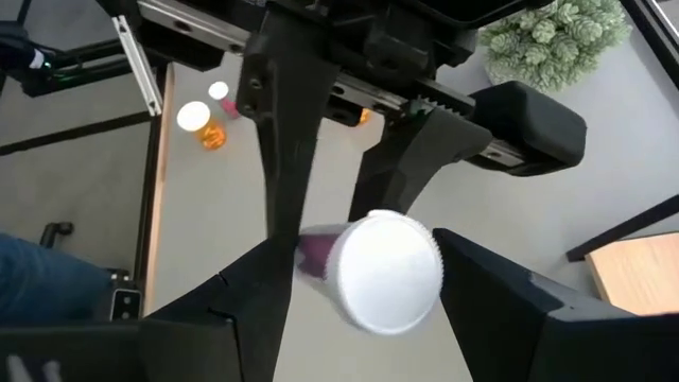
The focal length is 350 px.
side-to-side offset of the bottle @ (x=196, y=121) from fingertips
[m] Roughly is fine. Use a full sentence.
The arm's lateral step to align the jaws with the bottle @ (x=196, y=121) is 0.20 meters left.

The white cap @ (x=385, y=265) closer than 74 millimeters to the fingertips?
yes

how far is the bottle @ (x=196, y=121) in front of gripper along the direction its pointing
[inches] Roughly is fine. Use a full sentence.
The forward distance from the fingertips along the tool axis to the bottle @ (x=196, y=121) is 15 inches.

